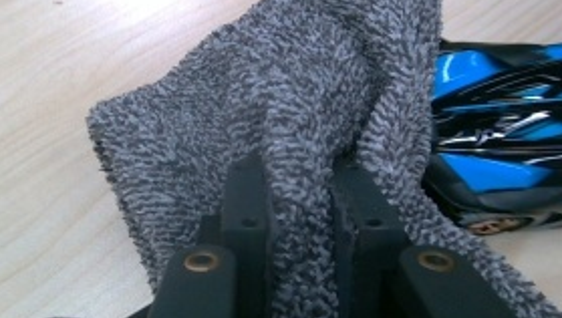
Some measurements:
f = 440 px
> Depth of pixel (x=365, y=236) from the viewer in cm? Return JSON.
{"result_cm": 7.2}
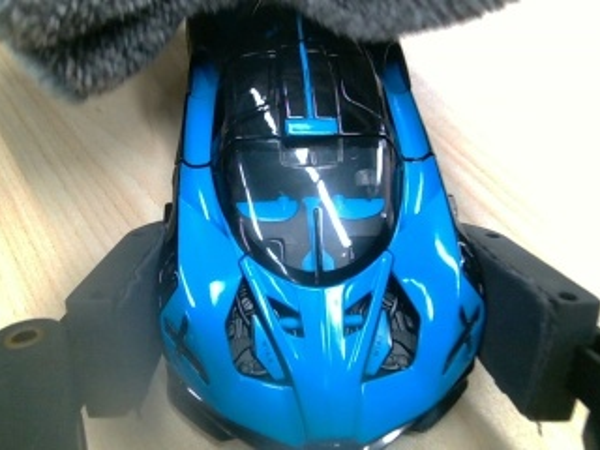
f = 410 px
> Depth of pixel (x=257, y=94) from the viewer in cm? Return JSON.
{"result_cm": 8.2}
